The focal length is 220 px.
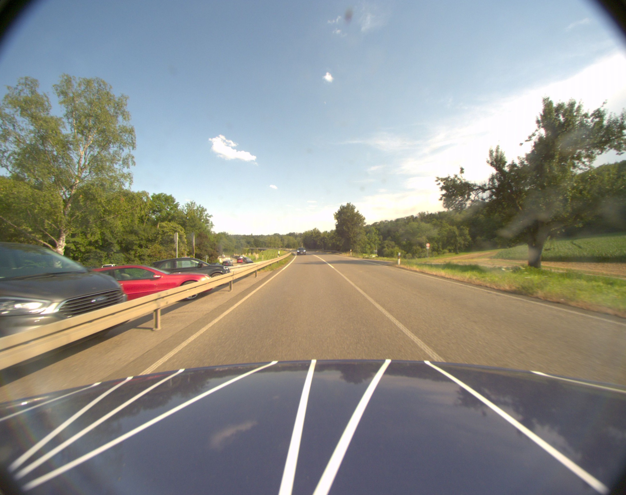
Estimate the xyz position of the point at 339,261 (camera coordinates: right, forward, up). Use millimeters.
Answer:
(2709, 23896, -1261)

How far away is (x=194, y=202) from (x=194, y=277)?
76.9m

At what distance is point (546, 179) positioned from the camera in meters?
13.2

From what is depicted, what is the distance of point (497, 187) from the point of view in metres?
16.9

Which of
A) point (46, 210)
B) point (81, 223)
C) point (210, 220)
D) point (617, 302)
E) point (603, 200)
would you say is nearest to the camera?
point (617, 302)

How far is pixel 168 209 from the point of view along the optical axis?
5822 centimetres

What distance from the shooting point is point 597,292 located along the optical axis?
863 cm

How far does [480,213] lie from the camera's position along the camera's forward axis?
17.3 metres

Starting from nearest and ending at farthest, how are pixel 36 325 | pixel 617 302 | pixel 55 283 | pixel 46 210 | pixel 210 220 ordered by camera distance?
pixel 36 325 < pixel 55 283 < pixel 617 302 < pixel 46 210 < pixel 210 220

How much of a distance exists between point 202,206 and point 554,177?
80.2 metres

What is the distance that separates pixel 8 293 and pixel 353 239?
144 ft

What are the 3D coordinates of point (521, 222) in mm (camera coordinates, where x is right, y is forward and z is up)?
(15677, 16633, 2058)

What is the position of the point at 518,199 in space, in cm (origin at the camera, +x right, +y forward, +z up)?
(1487, 1602, 364)

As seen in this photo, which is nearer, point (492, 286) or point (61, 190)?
point (492, 286)

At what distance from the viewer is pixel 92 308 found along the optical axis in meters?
3.37

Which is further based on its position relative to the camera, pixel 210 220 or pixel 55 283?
pixel 210 220

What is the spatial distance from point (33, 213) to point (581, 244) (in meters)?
111

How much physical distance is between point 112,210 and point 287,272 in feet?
49.6

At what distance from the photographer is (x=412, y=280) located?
32.9 ft

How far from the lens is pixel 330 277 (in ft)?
38.3

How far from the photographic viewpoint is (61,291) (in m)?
3.32

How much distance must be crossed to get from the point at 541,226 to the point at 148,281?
2250 cm

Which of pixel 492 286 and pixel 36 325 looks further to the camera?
pixel 492 286
